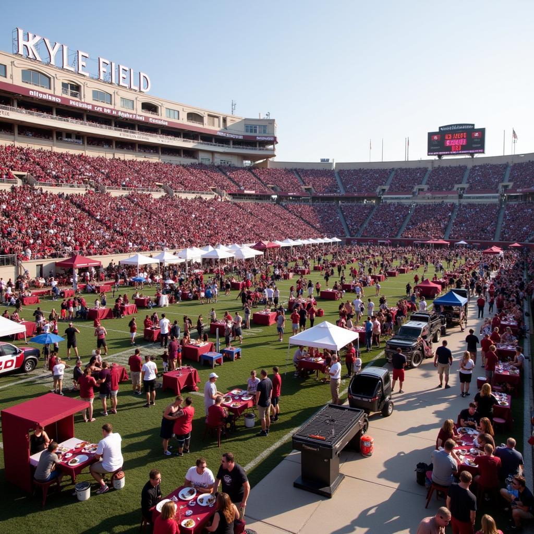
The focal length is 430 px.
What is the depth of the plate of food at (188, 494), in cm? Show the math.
Edge pixels: (178, 493), (196, 493)
Actual span: about 29.3 cm
Span in the image = 196 - 178 = 18 px
Distance = focal length * actual span / span in the image = 430 * 29.3 / 18 = 699.9 cm
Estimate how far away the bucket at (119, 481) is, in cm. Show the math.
Edge pixels: (119, 470), (119, 489)
Actual span: about 35.8 cm
Span in the image = 489 - 470 = 19 px
Distance = focal length * actual span / span in the image = 430 * 35.8 / 19 = 810.2 cm
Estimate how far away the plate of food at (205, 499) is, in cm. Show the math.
Edge pixels: (196, 499), (215, 499)
Actual span: about 29.8 cm
Span in the image = 215 - 196 = 19 px
Distance = focal length * actual span / span in the image = 430 * 29.8 / 19 = 674.4 cm
